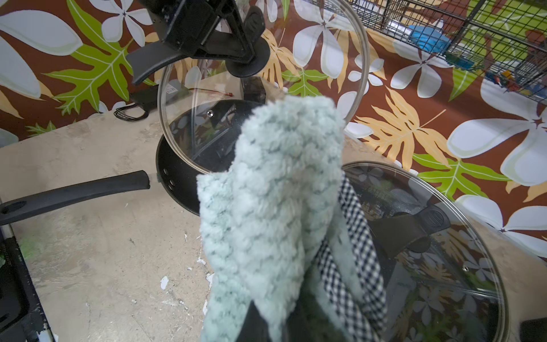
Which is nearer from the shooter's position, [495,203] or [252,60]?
[252,60]

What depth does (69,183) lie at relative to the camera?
1.254 feet

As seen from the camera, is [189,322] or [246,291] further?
[189,322]

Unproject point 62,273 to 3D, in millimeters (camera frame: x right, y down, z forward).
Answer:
(-324, 149, 296)

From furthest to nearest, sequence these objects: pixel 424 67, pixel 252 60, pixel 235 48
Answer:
pixel 424 67, pixel 252 60, pixel 235 48

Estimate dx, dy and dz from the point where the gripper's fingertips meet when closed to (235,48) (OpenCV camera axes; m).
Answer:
(-0.042, -0.179, 0.121)

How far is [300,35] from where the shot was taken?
601 millimetres

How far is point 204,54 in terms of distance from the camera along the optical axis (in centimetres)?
19.1

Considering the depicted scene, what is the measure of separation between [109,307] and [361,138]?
70.0cm

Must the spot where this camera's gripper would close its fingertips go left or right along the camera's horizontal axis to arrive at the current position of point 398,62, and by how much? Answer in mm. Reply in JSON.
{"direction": "right", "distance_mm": 311}

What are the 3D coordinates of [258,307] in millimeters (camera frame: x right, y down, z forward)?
(-4, 42, 62)

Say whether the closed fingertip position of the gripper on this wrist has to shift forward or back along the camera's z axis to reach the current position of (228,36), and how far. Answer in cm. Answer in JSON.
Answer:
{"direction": "forward", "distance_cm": 11.5}

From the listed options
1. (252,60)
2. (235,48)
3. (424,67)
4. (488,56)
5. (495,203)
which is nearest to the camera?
(235,48)

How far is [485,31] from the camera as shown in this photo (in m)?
0.361

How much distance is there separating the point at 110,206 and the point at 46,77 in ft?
1.086

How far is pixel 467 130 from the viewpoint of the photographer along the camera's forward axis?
44.9cm

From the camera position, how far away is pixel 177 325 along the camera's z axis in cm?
28.0

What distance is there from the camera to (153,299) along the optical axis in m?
0.294

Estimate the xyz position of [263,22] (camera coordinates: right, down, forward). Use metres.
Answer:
(-0.009, -0.155, 0.215)

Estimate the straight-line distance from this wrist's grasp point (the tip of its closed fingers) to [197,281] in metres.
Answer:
0.280

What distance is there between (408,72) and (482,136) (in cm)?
21.1

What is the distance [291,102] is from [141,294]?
0.368 meters

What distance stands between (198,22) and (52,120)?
1.916ft

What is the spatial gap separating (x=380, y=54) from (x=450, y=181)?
0.372 meters

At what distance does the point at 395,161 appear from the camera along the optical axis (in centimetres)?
59.3

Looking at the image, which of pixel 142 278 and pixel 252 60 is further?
pixel 142 278

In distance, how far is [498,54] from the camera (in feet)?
1.196
